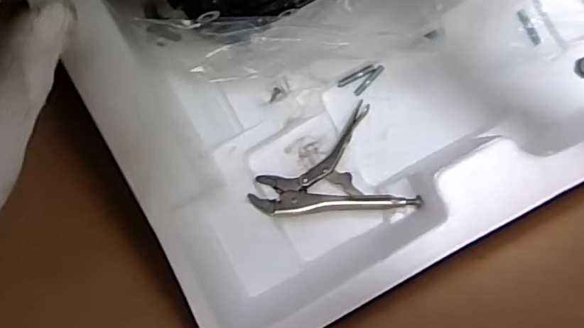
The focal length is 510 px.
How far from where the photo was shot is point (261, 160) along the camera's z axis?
58.2 centimetres

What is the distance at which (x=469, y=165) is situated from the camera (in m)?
0.426

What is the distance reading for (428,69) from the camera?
597 mm

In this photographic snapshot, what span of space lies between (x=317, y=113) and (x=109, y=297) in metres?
0.318

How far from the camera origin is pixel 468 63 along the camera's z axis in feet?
1.973

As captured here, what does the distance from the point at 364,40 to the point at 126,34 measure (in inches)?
10.04

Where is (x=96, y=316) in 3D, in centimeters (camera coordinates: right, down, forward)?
(-13.1, 10.2, 33.8)

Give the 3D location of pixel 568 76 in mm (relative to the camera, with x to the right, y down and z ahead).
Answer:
(320, -101, 586)

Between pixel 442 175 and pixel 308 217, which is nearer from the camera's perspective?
pixel 442 175

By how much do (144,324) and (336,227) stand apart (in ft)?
0.867

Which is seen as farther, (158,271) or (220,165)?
(220,165)

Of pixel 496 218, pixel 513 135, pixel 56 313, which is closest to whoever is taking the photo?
pixel 56 313

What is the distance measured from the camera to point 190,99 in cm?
53.9

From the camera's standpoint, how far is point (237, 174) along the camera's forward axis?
55.6 cm

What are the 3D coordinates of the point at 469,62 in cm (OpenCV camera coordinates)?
(21.1, -12.1, 60.1)

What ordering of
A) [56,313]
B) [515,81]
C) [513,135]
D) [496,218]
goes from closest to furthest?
[56,313] < [496,218] < [513,135] < [515,81]

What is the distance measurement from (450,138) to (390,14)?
0.550ft

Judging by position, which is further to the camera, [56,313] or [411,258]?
[411,258]

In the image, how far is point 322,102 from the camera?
591 mm

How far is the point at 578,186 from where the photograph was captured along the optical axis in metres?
0.428

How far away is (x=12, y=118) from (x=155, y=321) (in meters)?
0.243

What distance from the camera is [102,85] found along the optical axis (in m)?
0.440

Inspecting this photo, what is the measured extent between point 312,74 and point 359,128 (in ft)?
0.277
